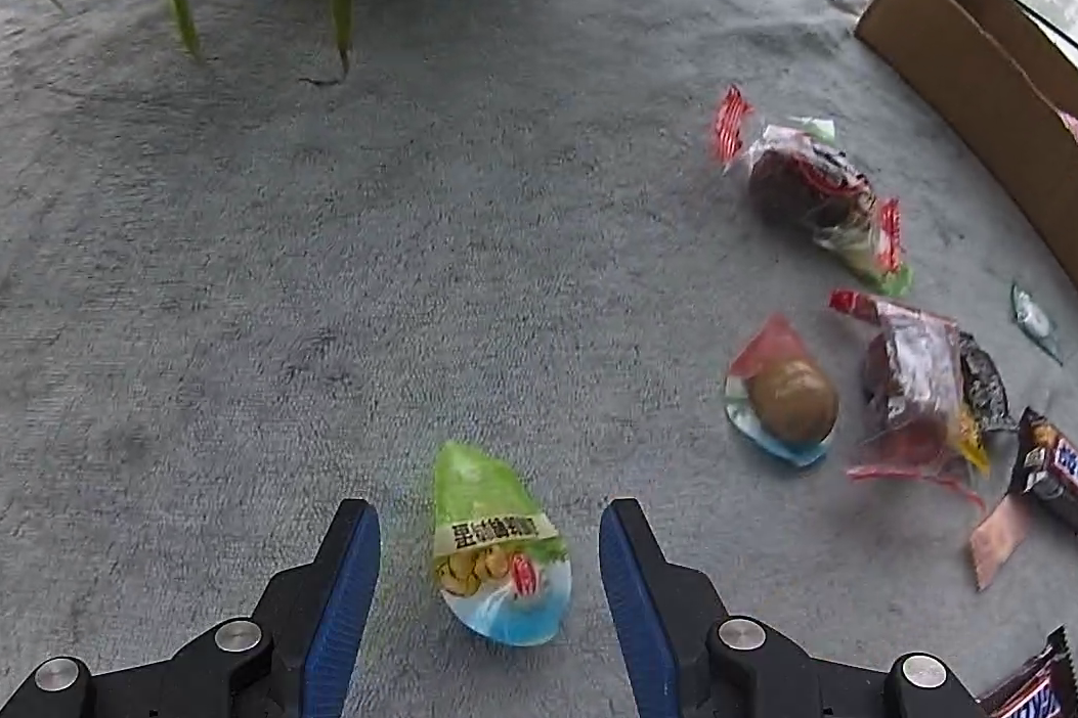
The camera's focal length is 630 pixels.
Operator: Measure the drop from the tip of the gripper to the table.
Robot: 0.8 inches
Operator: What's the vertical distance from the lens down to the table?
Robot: 6.0 inches
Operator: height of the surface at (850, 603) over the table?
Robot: 0.0 inches
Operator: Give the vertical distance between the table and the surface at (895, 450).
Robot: 0.7 inches
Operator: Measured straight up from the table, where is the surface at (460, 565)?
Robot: 0.9 inches
